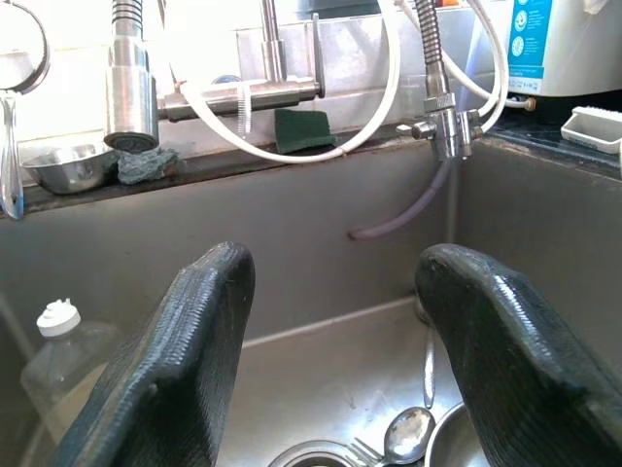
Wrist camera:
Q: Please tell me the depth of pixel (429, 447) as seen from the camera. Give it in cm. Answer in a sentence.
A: The range from the camera to pixel (429, 447) is 30.7 centimetres.
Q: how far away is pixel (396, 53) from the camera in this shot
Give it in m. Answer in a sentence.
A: From the lens, pixel (396, 53) is about 0.428 metres away.
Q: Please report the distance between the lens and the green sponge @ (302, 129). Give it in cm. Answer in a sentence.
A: The green sponge @ (302, 129) is at a depth of 44.0 centimetres.
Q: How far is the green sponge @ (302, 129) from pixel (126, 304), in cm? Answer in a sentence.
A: Pixel (126, 304) lies at a distance from the green sponge @ (302, 129) of about 26.7 centimetres.
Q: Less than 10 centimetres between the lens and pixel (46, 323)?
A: No.
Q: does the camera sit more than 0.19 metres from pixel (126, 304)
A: Yes.
